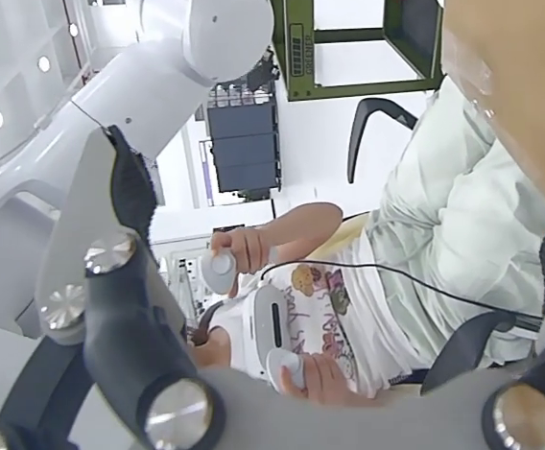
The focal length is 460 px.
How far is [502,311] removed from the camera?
0.636 metres

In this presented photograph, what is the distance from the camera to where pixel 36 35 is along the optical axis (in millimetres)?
6676

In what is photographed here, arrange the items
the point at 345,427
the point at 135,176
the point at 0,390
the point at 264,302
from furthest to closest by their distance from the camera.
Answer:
the point at 264,302 → the point at 0,390 → the point at 135,176 → the point at 345,427

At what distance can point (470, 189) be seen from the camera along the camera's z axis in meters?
0.628

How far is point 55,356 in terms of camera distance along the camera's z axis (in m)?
0.090

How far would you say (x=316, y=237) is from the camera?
0.960 m

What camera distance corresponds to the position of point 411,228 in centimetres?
81.1

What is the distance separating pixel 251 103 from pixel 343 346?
18.684 feet

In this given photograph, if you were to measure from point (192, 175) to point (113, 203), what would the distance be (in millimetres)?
6742

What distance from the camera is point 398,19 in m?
1.057

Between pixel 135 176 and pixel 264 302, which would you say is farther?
pixel 264 302

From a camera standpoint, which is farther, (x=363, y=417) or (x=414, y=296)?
(x=414, y=296)

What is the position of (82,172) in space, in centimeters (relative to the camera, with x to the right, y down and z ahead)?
(-4.2, -1.2, 11.1)

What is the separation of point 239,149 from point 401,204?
19.010ft

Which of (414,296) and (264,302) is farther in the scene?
(264,302)

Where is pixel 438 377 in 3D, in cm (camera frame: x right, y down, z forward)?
(23.6, 22.3, 69.4)

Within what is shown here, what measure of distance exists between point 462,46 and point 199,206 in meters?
6.688

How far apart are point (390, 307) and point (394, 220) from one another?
0.505 feet

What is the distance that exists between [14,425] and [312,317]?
828 millimetres

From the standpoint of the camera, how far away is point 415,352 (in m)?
0.764

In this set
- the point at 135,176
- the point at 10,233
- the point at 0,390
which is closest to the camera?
the point at 135,176

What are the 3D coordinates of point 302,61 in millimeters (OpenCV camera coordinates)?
(46, -307, 853)

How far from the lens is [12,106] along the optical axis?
21.185 feet
